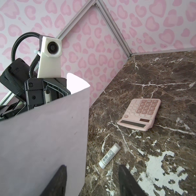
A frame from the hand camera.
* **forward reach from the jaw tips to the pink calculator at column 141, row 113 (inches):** 10.9
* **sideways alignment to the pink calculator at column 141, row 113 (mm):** 187 right
